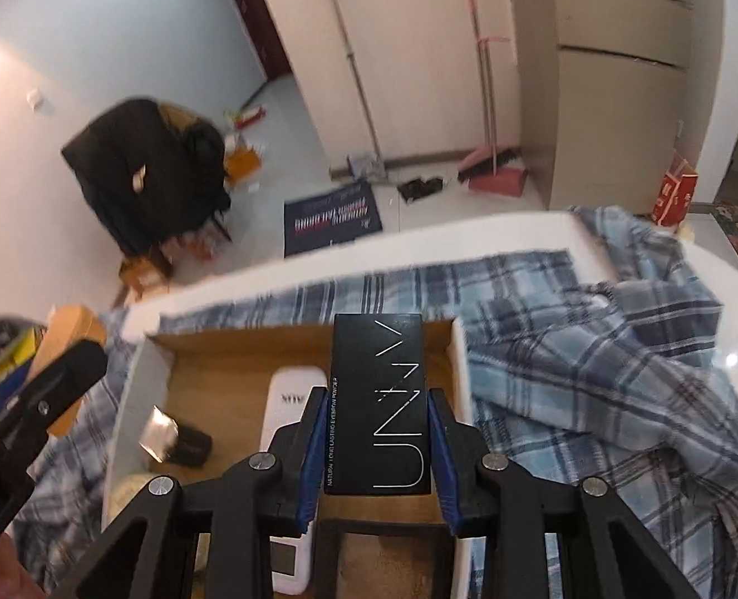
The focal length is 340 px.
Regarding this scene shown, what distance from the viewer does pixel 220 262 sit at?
155.2 centimetres

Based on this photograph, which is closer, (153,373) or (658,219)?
(153,373)

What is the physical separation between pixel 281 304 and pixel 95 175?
51.01 inches

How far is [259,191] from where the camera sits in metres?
1.85

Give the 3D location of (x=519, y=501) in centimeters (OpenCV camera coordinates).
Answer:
(3.3, 4.4, 6.0)

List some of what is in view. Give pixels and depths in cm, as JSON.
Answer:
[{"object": "blue plaid cloth", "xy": [625, 383], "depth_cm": 14.6}, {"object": "black UNNY powder box", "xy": [379, 402], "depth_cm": 11.1}, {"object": "small dark bottle", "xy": [188, 444], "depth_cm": 18.9}]

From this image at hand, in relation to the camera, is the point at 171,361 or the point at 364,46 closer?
the point at 171,361

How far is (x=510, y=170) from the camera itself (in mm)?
1335

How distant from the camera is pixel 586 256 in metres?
0.24

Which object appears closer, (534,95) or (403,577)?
(403,577)

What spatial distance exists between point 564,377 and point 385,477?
0.13m

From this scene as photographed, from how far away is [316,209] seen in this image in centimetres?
155.9

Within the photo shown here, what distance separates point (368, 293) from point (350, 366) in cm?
15.1

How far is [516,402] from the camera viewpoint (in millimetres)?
186

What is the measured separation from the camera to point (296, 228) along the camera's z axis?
1.52 metres

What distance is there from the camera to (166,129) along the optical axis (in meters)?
1.01

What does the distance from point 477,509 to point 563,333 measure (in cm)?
16.1

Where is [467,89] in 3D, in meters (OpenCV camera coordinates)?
(0.412, -0.895, 1.211)
